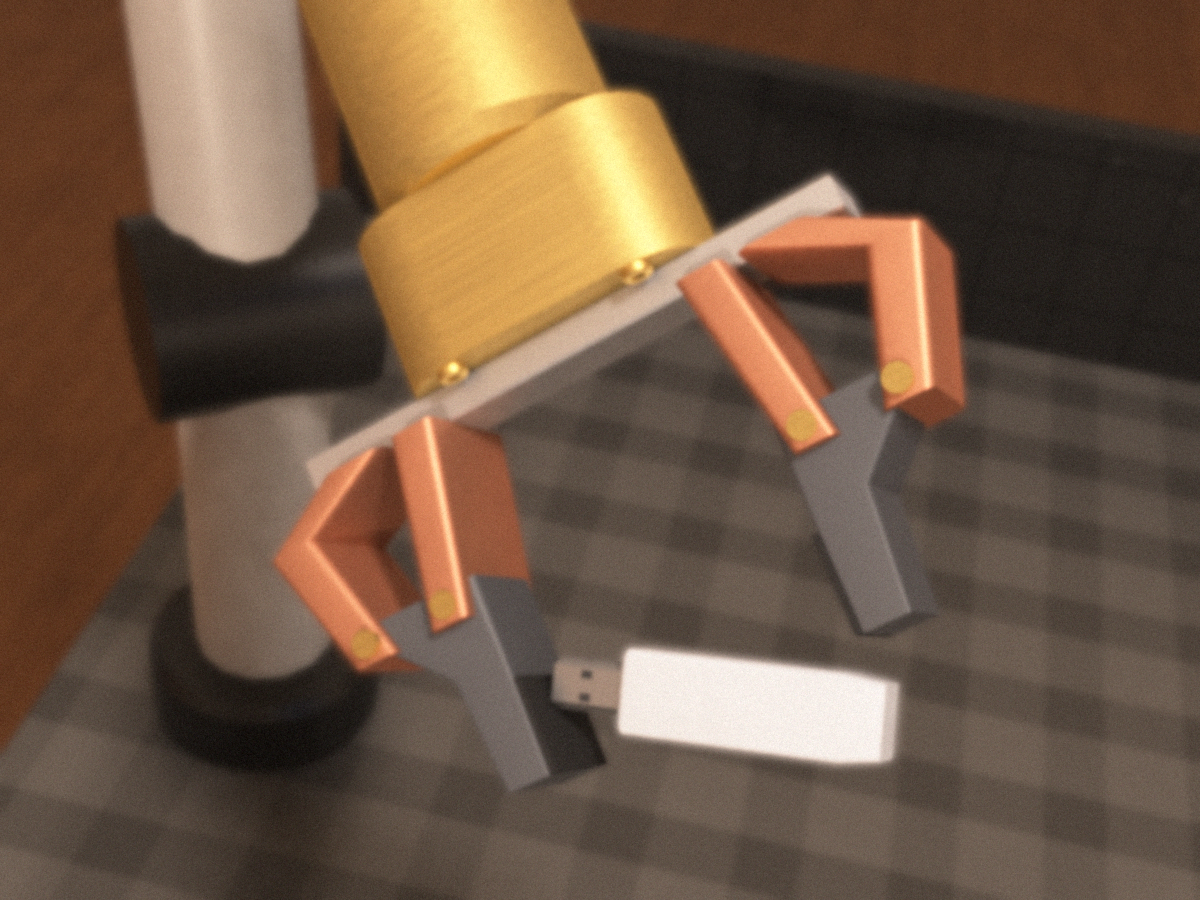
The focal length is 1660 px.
Give the true size of the plug @ x=737, y=703 along its longest axis.
[a] 0.102 m
[b] 0.027 m
[c] 0.053 m
c
Teleop here, how wide is the plug @ x=737, y=703 so I can set the jaws (m)?
0.013 m
At what distance from the camera does the plug @ x=737, y=703 appear?
[a] 0.243 m
[b] 0.157 m
a
